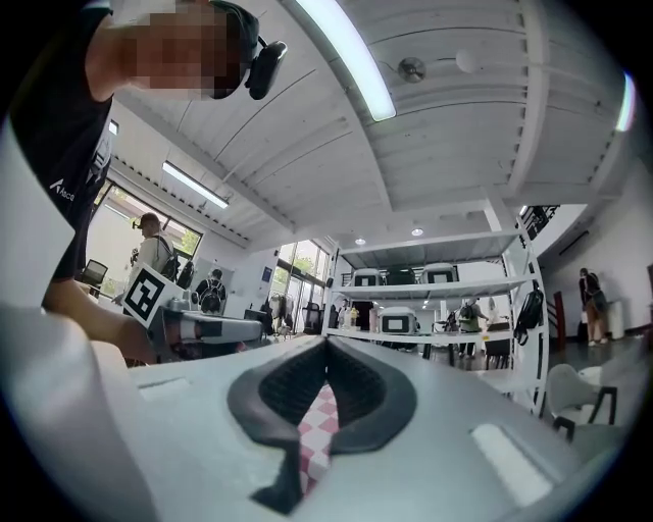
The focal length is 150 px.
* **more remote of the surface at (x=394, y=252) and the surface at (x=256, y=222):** the surface at (x=256, y=222)
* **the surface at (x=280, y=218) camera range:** 2.96 m
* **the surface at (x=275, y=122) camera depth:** 1.37 m
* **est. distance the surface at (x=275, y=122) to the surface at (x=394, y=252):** 2.00 m
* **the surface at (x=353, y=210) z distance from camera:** 2.63 m
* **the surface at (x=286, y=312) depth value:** 5.19 m
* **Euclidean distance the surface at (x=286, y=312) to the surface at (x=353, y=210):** 4.18 m
